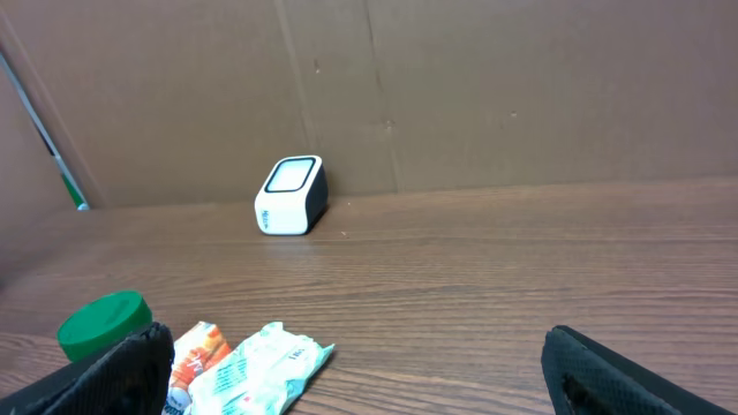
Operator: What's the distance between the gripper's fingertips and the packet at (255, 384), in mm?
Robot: 246 millimeters.
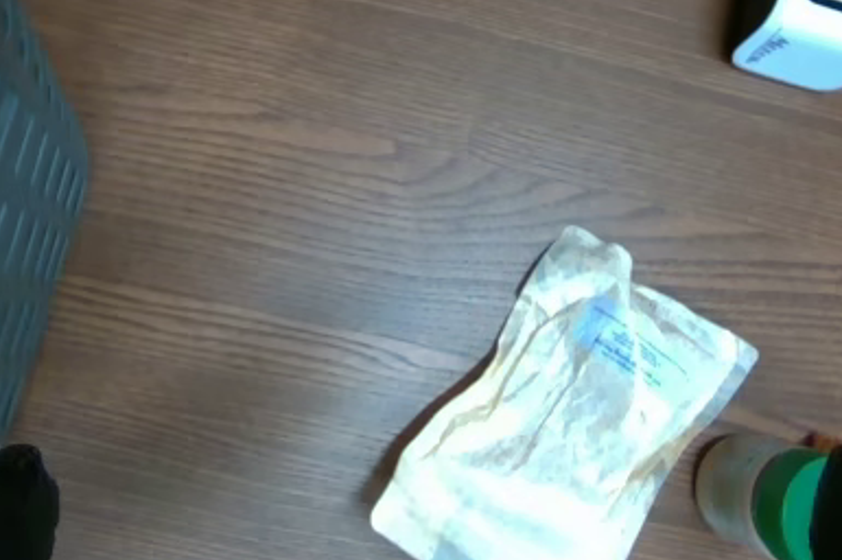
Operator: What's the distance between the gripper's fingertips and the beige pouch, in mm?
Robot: 344 millimeters.
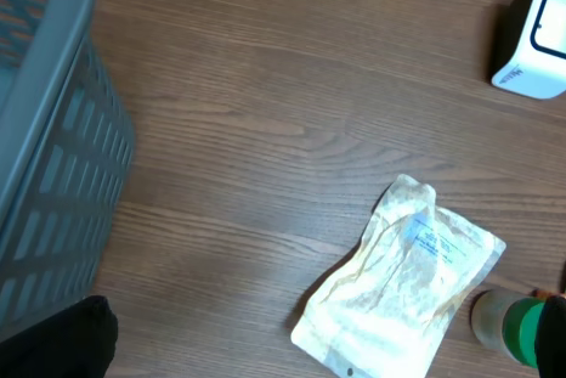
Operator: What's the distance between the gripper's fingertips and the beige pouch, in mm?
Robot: 344 millimeters.
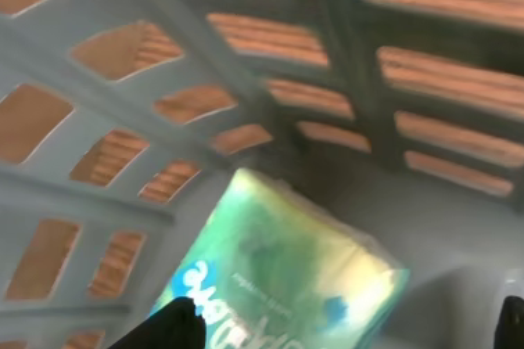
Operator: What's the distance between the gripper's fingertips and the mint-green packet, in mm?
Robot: 19 millimeters.
